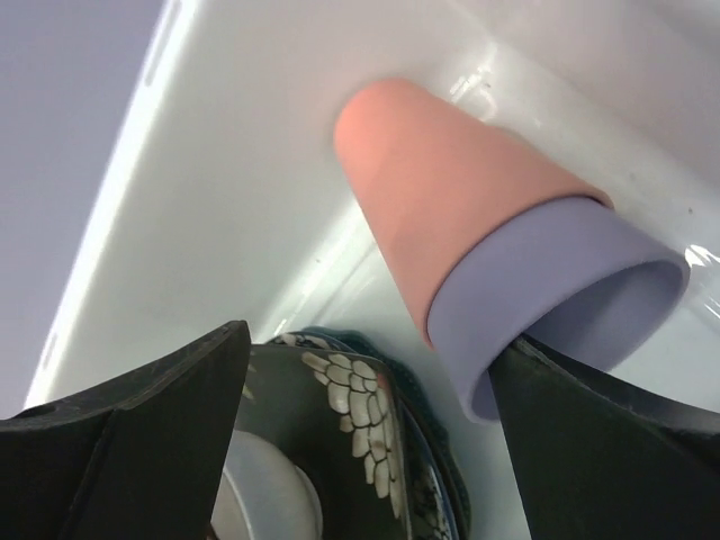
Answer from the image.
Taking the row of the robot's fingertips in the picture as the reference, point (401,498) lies below it.
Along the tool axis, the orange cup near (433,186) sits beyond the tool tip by 44 mm.
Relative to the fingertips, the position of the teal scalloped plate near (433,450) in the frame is lower.
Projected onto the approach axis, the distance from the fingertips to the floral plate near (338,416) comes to 14 mm.
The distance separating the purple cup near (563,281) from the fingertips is 65 mm.
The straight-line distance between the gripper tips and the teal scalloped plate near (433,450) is 89 mm.
